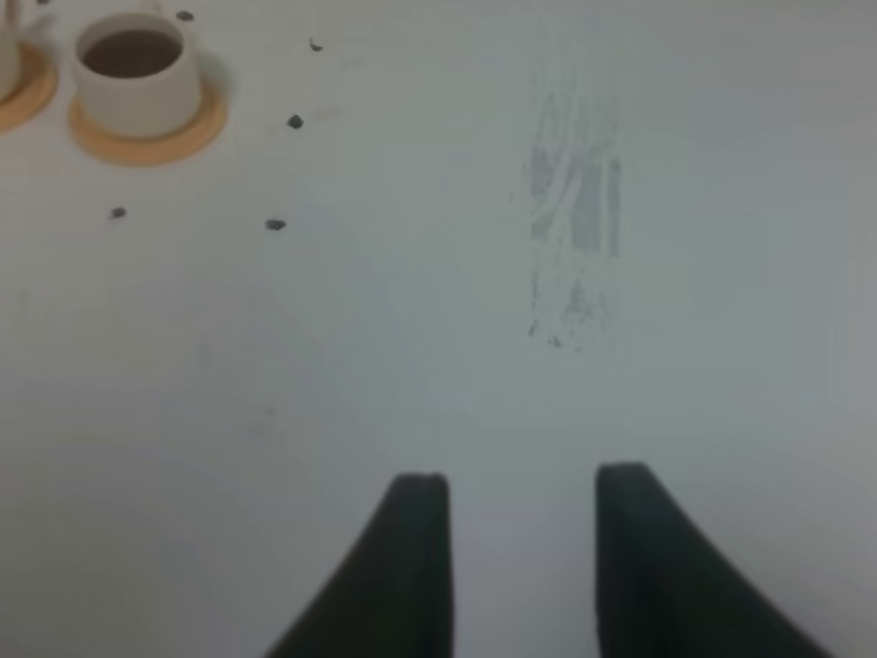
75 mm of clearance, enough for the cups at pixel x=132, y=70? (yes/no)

yes

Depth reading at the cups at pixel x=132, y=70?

about 502 mm

